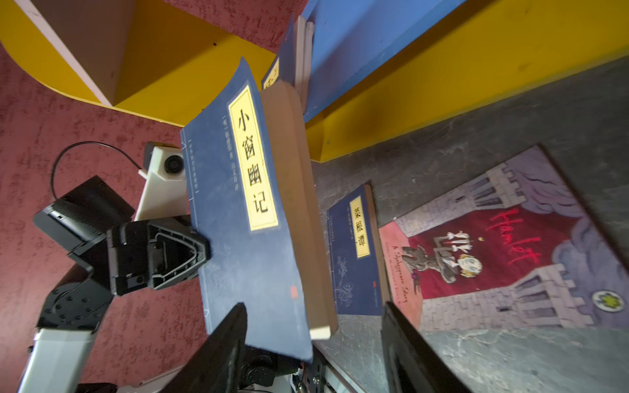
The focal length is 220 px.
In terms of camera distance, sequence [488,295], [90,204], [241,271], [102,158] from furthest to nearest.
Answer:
[102,158] > [90,204] > [488,295] > [241,271]

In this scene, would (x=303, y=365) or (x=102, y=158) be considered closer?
(x=303, y=365)

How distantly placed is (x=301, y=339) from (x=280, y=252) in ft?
0.17

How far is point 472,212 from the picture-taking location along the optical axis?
0.23 meters

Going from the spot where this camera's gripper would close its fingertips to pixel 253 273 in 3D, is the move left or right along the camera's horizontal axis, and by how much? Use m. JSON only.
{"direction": "left", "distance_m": 0.040}

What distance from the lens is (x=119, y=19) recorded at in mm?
324

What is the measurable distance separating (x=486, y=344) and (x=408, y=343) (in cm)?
20.6

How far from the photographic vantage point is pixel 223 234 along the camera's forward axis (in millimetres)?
182

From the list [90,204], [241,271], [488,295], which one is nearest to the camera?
[241,271]

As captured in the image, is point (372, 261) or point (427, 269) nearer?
point (427, 269)

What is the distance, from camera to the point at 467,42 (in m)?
0.25

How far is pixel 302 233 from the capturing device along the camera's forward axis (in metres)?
0.16

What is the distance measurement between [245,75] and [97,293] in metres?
0.31

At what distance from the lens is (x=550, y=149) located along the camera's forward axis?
0.19 m

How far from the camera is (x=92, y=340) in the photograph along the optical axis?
288 millimetres

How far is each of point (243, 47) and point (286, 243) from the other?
460 millimetres

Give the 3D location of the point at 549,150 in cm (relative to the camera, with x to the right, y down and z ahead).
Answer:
(20.1, -3.2, 18.6)

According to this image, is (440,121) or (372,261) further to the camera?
(372,261)

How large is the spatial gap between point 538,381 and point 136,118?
0.91 metres

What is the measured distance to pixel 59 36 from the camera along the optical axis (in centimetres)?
21.1

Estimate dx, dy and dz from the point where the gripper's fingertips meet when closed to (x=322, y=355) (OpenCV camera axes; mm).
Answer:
(23, 243, 325)

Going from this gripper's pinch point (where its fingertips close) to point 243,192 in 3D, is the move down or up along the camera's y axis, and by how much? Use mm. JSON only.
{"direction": "up", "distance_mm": 49}

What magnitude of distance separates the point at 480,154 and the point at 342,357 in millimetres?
354

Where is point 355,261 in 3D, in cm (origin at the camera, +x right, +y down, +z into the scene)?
(7.4, 10.9, 36.3)

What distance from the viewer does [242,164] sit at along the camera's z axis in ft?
0.53

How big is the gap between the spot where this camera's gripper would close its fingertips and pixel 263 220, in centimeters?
7.2

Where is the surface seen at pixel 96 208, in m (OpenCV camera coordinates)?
(-0.249, 0.020, 0.256)
